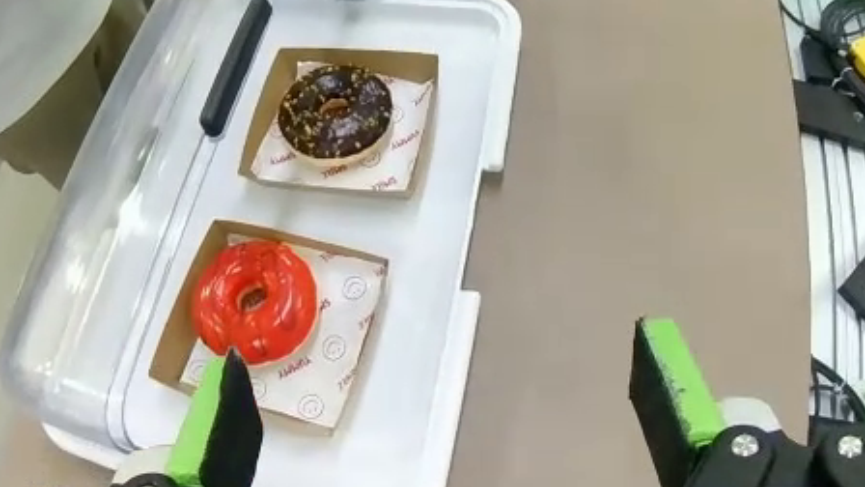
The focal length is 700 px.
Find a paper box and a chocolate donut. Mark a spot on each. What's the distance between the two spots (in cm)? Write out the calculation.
Paper box: at (267, 161), depth ≈ 57.1 cm
Chocolate donut: at (334, 113), depth ≈ 55.6 cm
Offset in the image plane ≈ 6.9 cm
Depth offset = 57.1 - 55.6 = 1.5 cm
Straight-line distance = √(offset in the image plane² + depth offset²) = √(6.9² + 1.5²) = 7.1 cm
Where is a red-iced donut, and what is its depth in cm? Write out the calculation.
Location: (253, 306)
Opposite edges: (211, 348), (300, 260)
Size in the image = √((300 - 211)² + (348 - 260)²) = 125 px
True size ≈ 8.9 cm
Distance = focal length × true size / size in the image = 700 × 8.9 / 125 = 49.8 cm
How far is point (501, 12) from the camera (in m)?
0.601
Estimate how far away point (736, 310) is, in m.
0.453
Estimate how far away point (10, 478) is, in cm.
44.8
